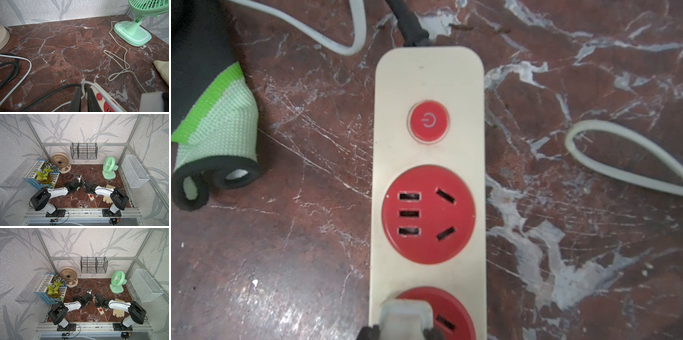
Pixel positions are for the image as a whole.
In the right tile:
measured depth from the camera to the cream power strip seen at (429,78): 0.117 meters.
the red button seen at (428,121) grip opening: 0.017 meters.
